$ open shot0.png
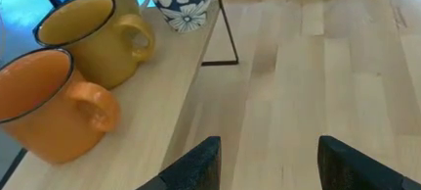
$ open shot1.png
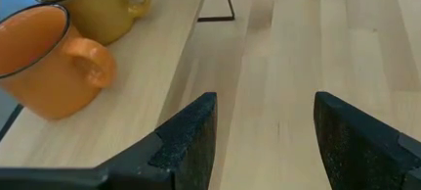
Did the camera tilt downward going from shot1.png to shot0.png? no
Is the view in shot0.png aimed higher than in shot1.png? yes
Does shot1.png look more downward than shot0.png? yes
